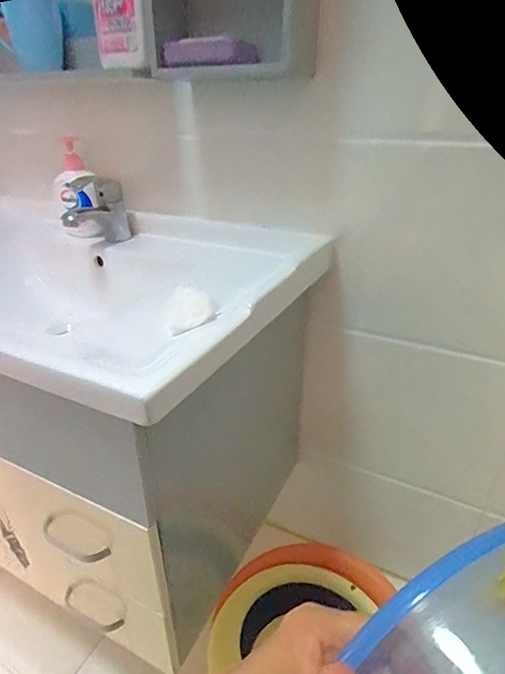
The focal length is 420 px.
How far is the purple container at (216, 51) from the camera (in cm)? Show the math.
Endpoints: (161, 53), (257, 49)
True span ≈ 14.5 cm
Span in pixels = √((257 - 161)² + (53 - 49)²) = 96 px
Distance from the camera = focal length × true span / span in pixels = 420 × 14.5 / 96 = 63.4 cm
